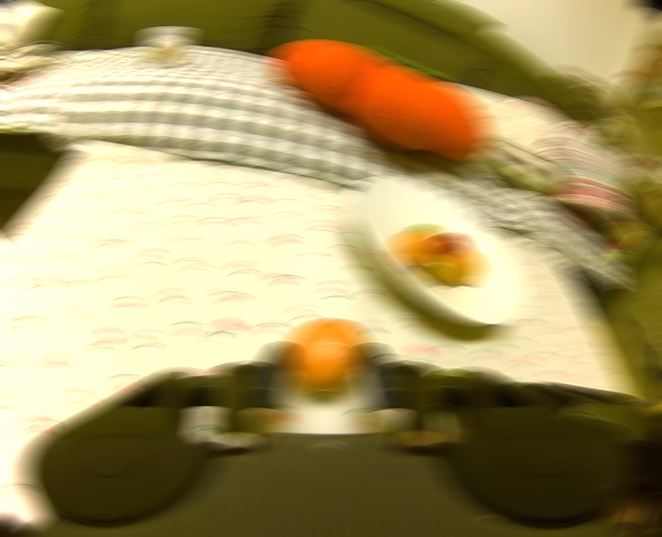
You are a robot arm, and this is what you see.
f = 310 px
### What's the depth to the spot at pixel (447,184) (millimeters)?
413

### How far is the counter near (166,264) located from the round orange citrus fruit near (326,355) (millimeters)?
151

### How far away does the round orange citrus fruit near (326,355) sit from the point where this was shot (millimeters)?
141

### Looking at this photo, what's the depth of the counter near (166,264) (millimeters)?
214

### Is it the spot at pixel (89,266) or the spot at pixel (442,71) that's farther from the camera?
spot at pixel (442,71)

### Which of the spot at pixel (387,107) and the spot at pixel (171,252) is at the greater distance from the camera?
spot at pixel (387,107)

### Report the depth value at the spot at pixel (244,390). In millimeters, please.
85

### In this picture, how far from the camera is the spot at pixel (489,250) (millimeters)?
337

